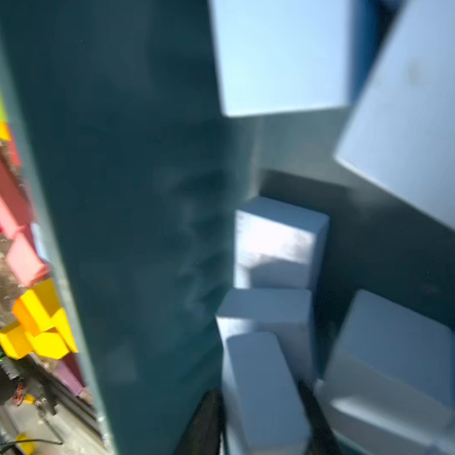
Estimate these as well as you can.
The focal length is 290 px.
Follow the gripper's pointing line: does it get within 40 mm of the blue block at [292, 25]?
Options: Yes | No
No
